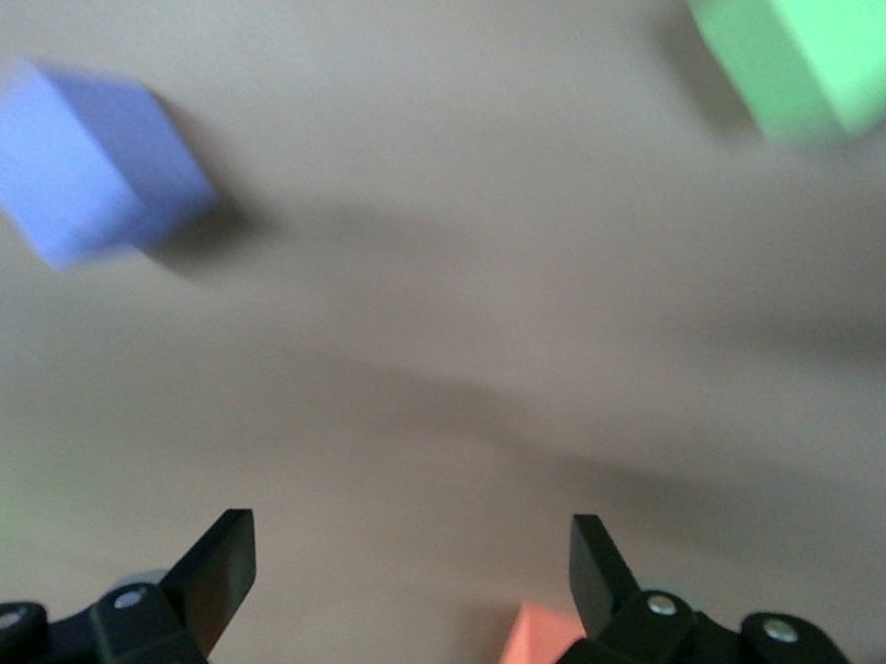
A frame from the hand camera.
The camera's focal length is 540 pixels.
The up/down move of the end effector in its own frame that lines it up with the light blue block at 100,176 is 5 inches up.
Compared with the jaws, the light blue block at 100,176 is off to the left.
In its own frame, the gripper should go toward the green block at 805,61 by 5 inches right and 6 inches up.
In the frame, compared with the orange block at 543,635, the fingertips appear higher.
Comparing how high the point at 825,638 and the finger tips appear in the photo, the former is lower.
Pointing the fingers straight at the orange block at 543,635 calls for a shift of 3 inches right and 5 inches down.
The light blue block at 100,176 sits 8 inches from the camera.
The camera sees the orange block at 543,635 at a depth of 12 inches.
